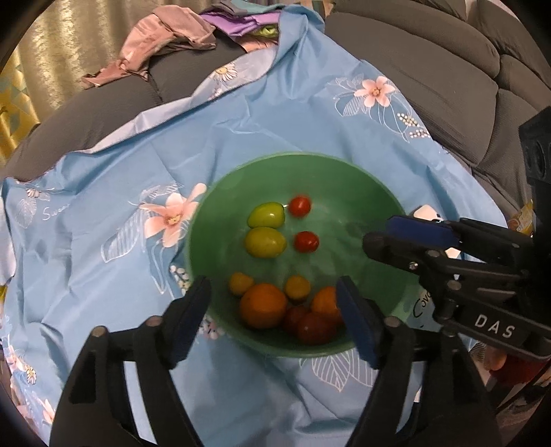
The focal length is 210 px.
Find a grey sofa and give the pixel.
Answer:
(430, 68)

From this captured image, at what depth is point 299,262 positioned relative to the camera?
237mm

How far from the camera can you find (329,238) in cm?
25.0

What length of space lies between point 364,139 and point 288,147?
0.18m

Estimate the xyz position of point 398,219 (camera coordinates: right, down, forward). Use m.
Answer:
(0.091, -0.004, 0.139)

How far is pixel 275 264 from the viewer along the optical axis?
0.23m

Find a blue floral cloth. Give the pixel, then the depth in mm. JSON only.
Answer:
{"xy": [103, 240], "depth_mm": 241}

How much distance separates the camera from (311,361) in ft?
0.57

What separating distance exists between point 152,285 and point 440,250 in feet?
0.94

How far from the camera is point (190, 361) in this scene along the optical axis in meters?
0.17

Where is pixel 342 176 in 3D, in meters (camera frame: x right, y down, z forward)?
(0.076, -0.055, 0.230)

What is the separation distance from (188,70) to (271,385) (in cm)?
63.1

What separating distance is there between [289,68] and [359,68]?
0.21m

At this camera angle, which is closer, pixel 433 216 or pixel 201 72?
pixel 433 216

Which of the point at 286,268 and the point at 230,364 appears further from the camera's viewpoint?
the point at 286,268

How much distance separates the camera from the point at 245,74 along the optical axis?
1.404 ft

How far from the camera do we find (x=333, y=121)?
0.44 m

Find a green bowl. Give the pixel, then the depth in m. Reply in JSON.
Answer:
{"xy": [344, 178], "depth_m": 0.230}

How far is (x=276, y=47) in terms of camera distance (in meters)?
0.43

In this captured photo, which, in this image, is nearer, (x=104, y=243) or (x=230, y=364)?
(x=230, y=364)
